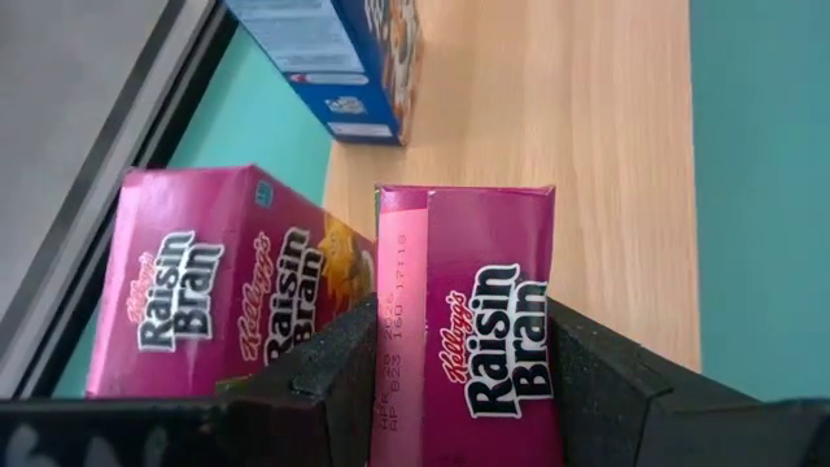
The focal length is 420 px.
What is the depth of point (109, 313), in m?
0.106
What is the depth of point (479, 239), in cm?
8.8
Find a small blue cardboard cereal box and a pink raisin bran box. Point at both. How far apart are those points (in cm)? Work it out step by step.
Small blue cardboard cereal box: pixel (341, 46), depth ~ 15.1 cm
Pink raisin bran box: pixel (237, 267), depth ~ 10.9 cm
Gap in the image plane ~ 8.0 cm
Depth gap = 15.1 - 10.9 = 4.2 cm
Total distance = sqrt(gap in the image plane**2 + depth gap**2) = sqrt(8.0**2 + 4.2**2) = 9.0 cm
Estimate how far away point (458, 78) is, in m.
0.241
